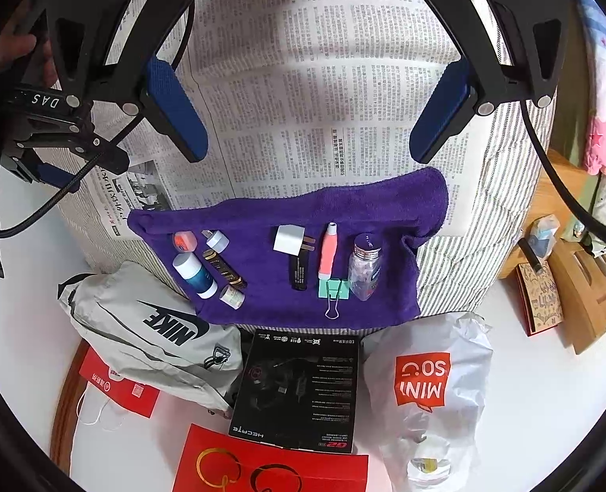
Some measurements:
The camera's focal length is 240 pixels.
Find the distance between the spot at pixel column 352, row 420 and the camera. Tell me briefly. That's 12.5 inches.
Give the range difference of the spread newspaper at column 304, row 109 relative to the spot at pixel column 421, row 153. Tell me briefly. Close to 3.8 inches.
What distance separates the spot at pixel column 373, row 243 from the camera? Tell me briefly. It's roughly 9.9 inches from the lens.
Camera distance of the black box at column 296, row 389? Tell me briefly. Around 14.8 inches.
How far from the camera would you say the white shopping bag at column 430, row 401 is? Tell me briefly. I'd say 10.1 inches.
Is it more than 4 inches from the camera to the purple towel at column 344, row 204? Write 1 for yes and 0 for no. 1
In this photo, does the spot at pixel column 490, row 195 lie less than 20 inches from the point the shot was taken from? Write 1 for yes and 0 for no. 1
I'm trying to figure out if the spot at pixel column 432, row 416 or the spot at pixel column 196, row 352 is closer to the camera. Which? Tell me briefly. The spot at pixel column 432, row 416 is nearer.
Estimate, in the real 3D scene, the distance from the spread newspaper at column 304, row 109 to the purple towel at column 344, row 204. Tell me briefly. roughly 3.7 inches
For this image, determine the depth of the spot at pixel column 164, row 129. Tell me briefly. The depth is 2.9 inches.
